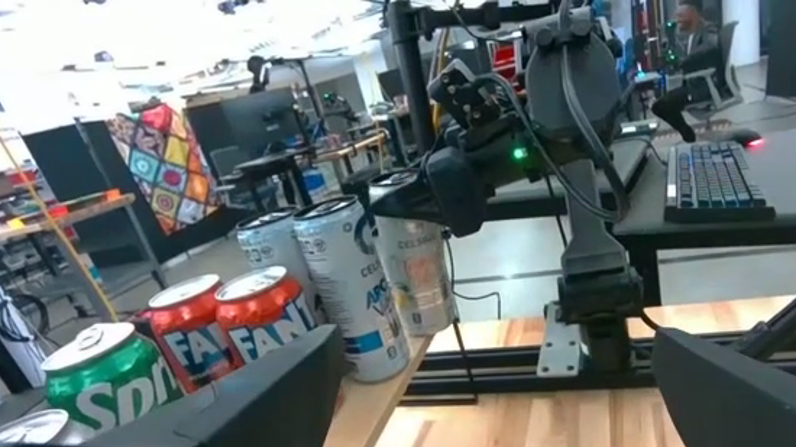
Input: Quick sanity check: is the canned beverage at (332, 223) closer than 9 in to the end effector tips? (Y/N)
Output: N
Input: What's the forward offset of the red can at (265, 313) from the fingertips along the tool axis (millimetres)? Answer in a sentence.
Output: The fingertips would come level with the red can at (265, 313) after a forward move of 205 mm.
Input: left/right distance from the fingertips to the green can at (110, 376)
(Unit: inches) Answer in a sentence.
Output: Measured sideways from the fingers, the position of the green can at (110, 376) is 9.0 in to the left.
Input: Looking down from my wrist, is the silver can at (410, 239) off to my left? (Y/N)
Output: Y
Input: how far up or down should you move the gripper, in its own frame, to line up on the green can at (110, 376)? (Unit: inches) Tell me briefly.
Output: It's 4.3 in down.
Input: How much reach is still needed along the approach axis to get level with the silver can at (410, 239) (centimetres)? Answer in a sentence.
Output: Looking down the gripper's axis, the fingertips are behind the silver can at (410, 239) by 31.0 cm.
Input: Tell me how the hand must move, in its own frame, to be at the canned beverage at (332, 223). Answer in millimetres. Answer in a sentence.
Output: Move 107 mm to the left, 38 mm down and 252 mm forward.
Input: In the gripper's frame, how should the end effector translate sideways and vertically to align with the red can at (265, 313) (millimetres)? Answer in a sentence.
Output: Move the gripper 148 mm to the left and 91 mm down.
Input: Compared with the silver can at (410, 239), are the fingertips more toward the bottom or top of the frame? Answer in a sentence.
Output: The fingertips are closer to the bottom edge than the silver can at (410, 239).
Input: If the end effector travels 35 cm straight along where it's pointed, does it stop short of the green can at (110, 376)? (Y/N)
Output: N
